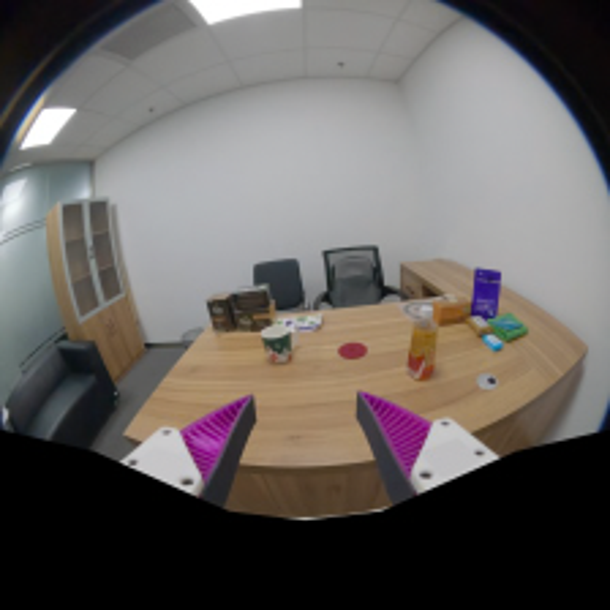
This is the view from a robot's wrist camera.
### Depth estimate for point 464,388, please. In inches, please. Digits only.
18.1

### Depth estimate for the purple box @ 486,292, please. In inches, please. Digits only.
27.9

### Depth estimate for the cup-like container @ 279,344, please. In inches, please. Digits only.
26.3

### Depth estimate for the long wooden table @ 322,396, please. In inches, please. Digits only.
21.2

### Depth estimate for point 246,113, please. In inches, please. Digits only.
60.8

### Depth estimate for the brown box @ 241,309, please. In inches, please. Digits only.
35.1

